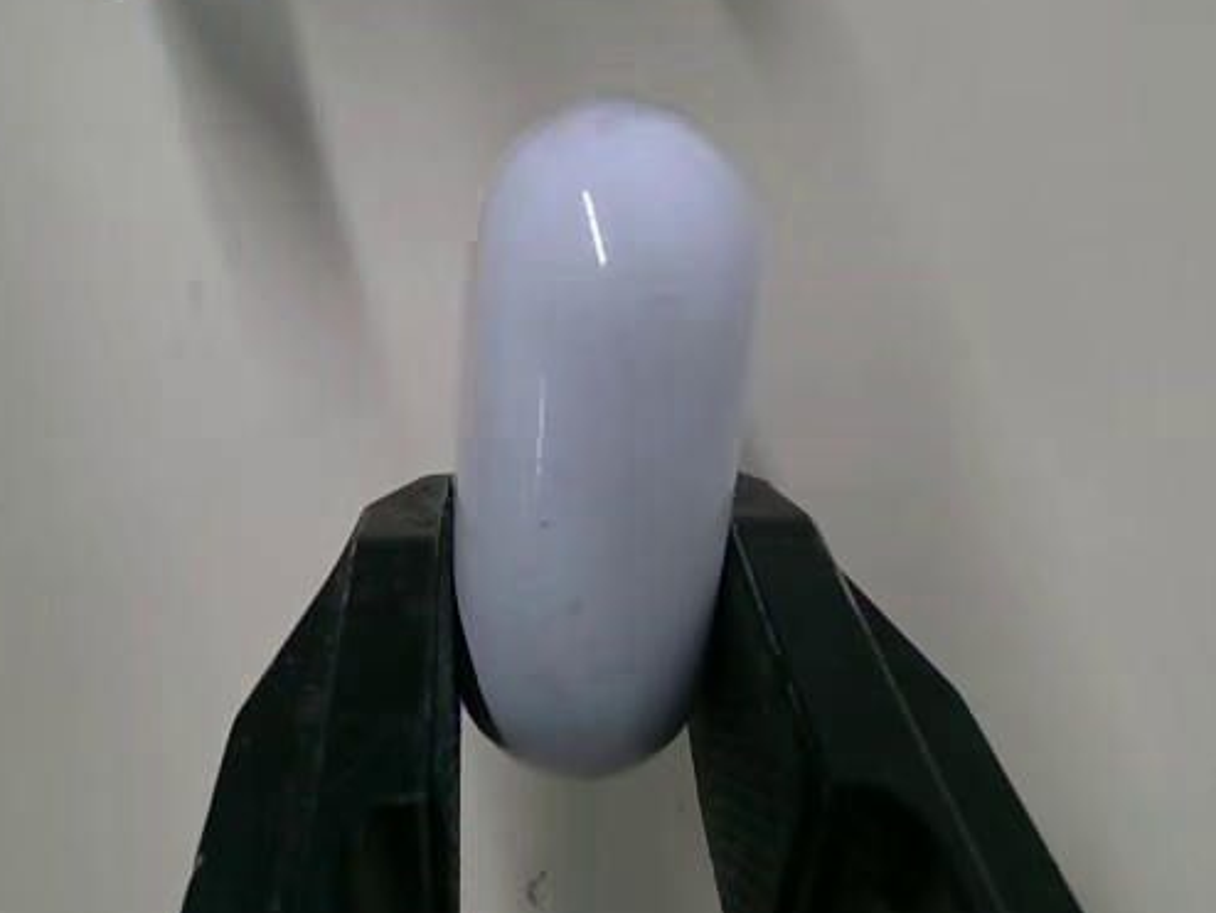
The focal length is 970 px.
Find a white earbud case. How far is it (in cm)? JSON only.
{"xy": [609, 424], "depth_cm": 6.5}
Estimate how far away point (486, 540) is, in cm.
7.0
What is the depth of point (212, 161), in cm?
15.1
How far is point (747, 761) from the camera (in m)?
0.07
